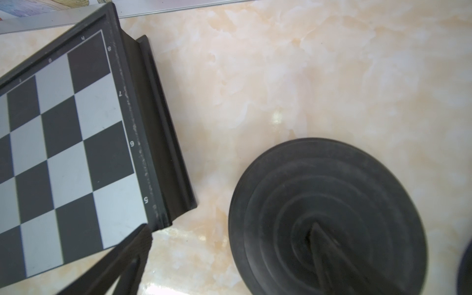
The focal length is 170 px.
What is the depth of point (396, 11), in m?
0.115
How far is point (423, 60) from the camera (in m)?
0.110
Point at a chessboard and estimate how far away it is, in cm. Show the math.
Position in the image: (82, 181)
Edge pixels: (40, 50), (99, 251)
Apparent size = sqrt((99 - 40)**2 + (251 - 50)**2) = 209 px
Physical size ~ 15.3 cm
Depth = focal length * physical size / apparent size = 170 * 15.3 / 209 = 12.4 cm
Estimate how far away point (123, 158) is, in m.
0.112
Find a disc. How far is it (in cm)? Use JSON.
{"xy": [313, 179], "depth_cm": 10.4}
